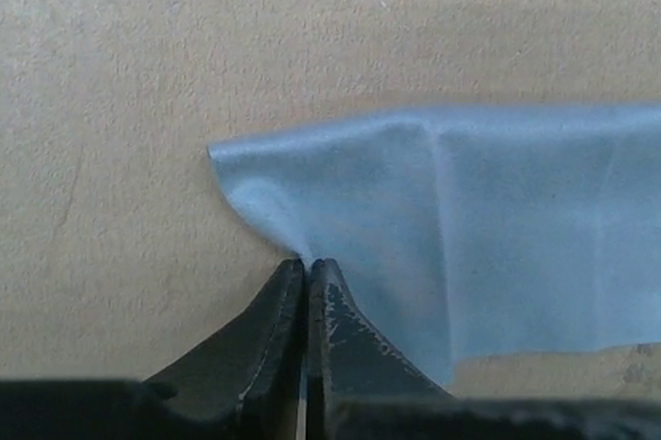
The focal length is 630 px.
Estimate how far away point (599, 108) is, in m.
0.160
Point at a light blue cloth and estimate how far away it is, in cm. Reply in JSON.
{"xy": [488, 231], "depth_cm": 15.9}
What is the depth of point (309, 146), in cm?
14.6
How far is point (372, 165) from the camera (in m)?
0.149
